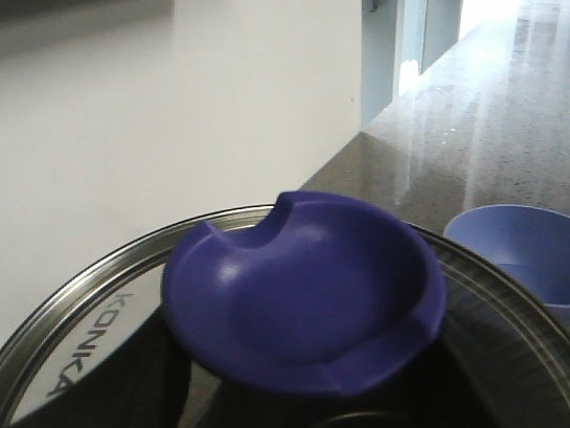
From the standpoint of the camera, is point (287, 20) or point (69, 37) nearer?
point (69, 37)

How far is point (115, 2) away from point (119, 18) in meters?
0.011

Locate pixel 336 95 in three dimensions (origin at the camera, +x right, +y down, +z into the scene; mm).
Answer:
(72, -165, 713)

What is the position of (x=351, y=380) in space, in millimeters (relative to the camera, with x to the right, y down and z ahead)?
(12, 31, 96)

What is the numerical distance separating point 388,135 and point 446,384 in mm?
725

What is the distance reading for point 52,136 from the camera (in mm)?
342

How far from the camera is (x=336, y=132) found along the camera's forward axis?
74.6 cm

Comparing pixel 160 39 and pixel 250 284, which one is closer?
pixel 250 284

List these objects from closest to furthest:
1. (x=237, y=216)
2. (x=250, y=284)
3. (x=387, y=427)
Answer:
1. (x=250, y=284)
2. (x=237, y=216)
3. (x=387, y=427)

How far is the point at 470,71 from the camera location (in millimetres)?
1050

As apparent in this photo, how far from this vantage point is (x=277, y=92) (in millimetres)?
570

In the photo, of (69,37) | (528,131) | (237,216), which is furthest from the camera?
(528,131)

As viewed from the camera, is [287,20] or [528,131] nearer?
[287,20]

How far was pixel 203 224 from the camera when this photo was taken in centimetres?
12.9

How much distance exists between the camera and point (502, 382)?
91mm

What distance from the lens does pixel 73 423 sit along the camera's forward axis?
85 mm

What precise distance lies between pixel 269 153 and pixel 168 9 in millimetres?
220

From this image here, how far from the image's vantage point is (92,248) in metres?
0.392

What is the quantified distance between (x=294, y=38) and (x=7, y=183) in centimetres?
35.4

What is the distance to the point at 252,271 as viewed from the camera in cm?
12.4

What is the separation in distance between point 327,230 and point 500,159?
666mm

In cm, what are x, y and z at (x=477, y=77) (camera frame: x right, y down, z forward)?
(38.6, -27.3, 101.7)

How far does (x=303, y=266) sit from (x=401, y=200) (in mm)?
530
